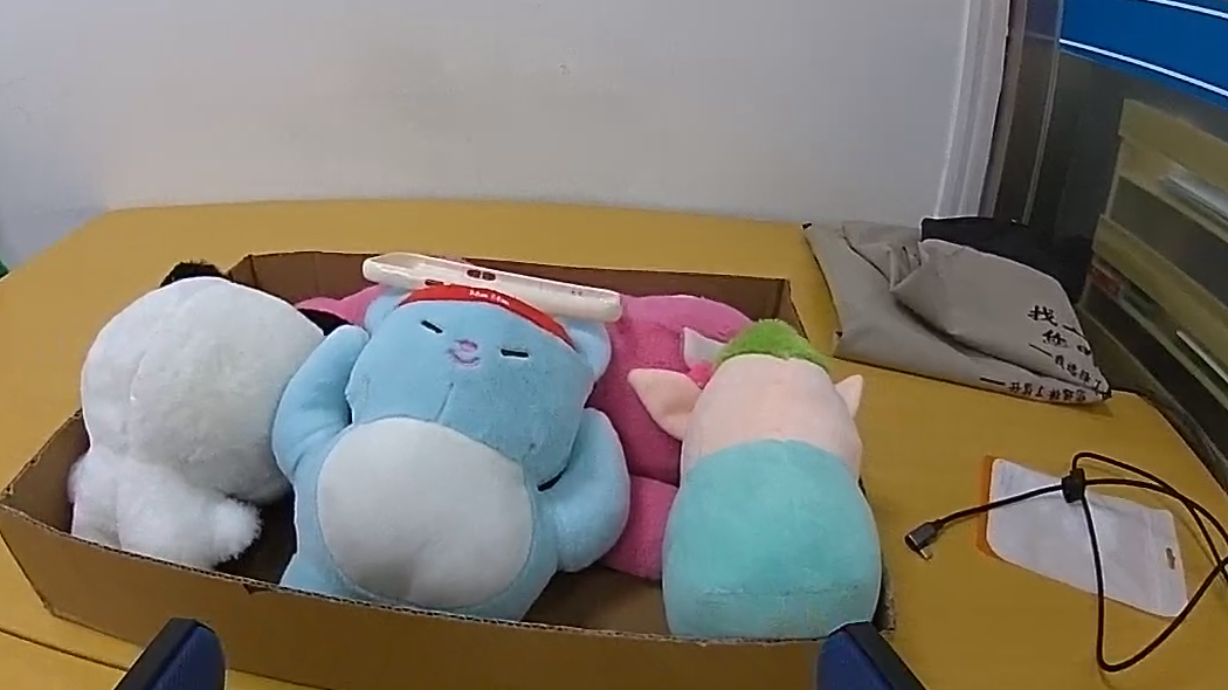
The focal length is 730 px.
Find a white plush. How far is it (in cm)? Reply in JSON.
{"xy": [180, 416], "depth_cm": 33.0}
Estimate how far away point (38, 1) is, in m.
0.78
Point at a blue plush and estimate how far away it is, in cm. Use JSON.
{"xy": [449, 452], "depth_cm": 30.2}
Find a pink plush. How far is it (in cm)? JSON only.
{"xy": [643, 345], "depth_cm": 38.8}
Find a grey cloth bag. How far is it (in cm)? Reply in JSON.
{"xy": [964, 299], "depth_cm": 59.7}
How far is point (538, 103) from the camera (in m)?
0.85
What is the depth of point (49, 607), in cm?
34.9
